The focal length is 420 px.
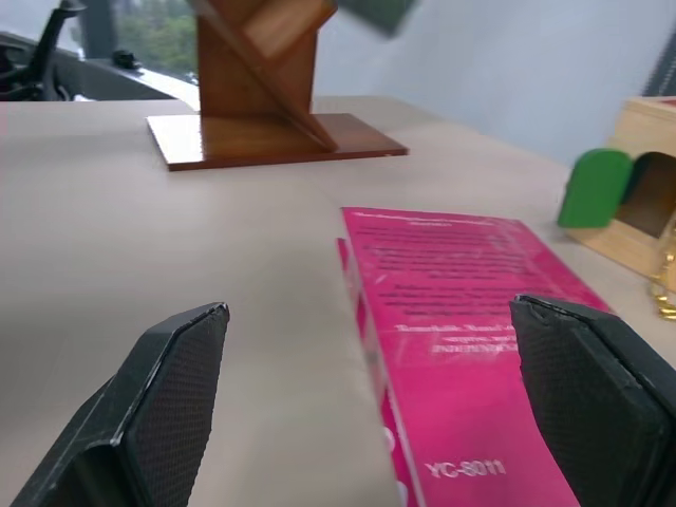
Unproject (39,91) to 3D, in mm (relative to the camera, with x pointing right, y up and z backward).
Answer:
(-725, 402, -1020)

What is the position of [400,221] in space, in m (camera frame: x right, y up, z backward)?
(0.050, 0.023, -0.305)

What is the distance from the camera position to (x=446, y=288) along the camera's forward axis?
0.782 feet

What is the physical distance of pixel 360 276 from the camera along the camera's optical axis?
241 millimetres

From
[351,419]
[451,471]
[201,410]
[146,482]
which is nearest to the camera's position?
[146,482]

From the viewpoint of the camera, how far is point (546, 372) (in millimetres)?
84

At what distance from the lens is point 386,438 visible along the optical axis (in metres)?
0.18

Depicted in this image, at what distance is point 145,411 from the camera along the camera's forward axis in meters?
0.06

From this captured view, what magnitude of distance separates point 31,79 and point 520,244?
3.945ft

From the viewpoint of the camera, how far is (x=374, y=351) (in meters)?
0.21

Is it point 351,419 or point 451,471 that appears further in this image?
point 351,419

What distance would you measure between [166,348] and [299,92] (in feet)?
1.65

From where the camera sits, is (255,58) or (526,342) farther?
(255,58)

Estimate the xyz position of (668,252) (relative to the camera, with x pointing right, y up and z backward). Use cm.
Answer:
(25.0, 0.0, -30.7)

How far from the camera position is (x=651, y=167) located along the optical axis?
0.31 meters

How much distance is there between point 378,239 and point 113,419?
0.751 ft

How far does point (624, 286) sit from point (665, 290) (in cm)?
2.8

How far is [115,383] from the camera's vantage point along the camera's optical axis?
0.07 meters

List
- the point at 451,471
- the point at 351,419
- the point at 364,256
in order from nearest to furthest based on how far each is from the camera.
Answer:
the point at 451,471
the point at 351,419
the point at 364,256

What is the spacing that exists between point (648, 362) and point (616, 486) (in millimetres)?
20

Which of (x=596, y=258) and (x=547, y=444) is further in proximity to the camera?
(x=596, y=258)

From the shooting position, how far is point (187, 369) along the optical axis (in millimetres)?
77
